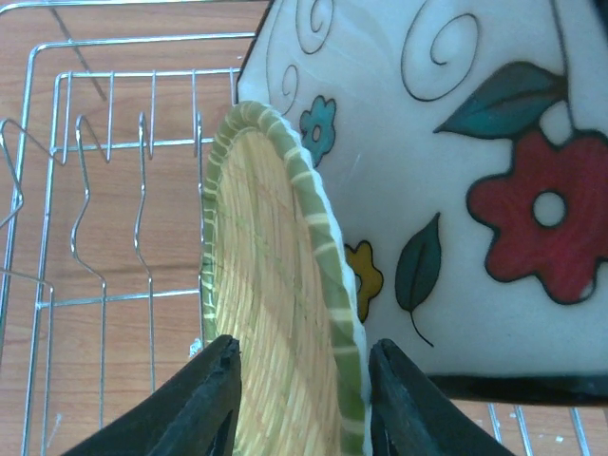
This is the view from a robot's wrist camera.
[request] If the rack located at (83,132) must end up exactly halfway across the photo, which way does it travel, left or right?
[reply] right
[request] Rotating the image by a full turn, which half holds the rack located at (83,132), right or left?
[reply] left
